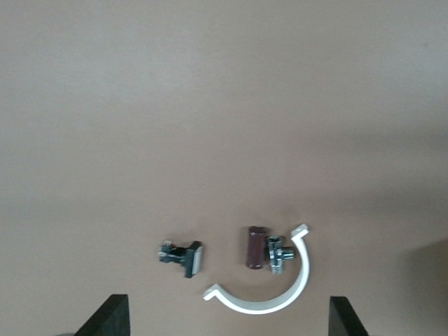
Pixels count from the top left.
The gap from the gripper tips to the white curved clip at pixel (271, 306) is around 41.0 cm.
